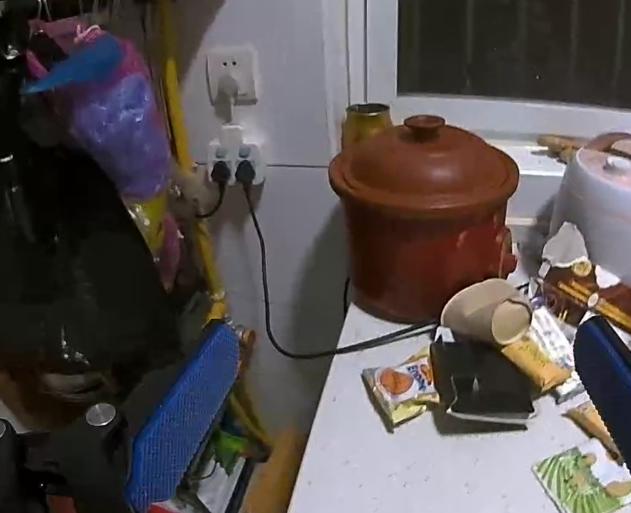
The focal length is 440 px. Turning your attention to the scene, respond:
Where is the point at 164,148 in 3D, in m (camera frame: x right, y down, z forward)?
(-0.170, -0.112, 0.457)

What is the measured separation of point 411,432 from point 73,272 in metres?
0.40

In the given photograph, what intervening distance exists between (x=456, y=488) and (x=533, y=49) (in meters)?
0.76

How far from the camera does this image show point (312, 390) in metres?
1.00

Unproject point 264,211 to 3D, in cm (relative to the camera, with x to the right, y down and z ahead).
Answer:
(-9.1, -7.7, 77.5)

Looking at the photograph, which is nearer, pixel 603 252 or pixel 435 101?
pixel 603 252

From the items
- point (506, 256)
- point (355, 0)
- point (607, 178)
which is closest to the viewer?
point (607, 178)

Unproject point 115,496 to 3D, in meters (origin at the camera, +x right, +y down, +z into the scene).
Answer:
(-0.036, 0.041, 0.061)

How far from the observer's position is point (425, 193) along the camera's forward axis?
44.8 cm

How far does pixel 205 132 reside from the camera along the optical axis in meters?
0.72

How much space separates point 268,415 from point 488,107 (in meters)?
0.90

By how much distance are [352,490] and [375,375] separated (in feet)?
0.42

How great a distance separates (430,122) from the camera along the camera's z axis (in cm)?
47.9

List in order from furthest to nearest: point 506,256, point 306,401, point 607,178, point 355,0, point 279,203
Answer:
point 306,401, point 279,203, point 355,0, point 506,256, point 607,178

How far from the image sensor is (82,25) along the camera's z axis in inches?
15.66

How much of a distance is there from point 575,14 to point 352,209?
1.981 ft

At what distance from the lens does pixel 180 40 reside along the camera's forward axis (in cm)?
63.9

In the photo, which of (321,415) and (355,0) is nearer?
(321,415)

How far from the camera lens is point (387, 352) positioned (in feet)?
1.68

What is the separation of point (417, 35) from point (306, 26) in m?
0.28

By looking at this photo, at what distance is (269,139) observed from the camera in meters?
0.70

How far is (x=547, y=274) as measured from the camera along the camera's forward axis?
467mm

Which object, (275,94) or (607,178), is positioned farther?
(275,94)
